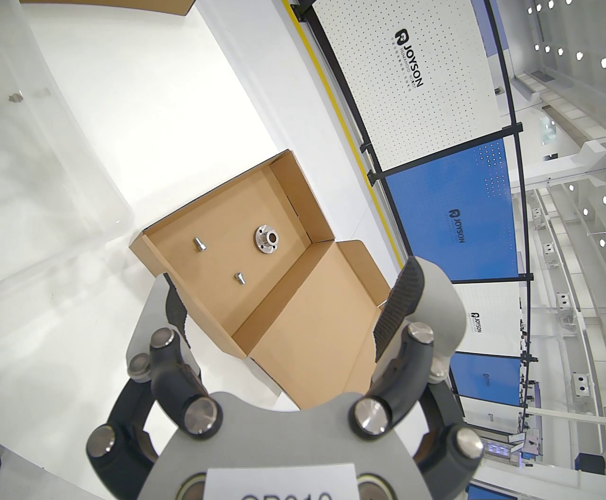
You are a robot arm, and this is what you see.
Looking at the point at [522, 298] and the hub @ [266, 236], the camera sits closer to the hub @ [266, 236].
The depth of the point at [64, 384] is 22.5 cm.
Taking depth into account, the hub @ [266, 236] and the point at [59, 317] are 28.9 cm apart.
When the point at [101, 377] and the point at [505, 134] are compared by camera distance, the farther is the point at [505, 134].
By my estimate, the point at [485, 296] is 223.5 cm from the camera.
When the point at [521, 422] and the point at [59, 317] are compared by camera distance, the farther is the point at [521, 422].
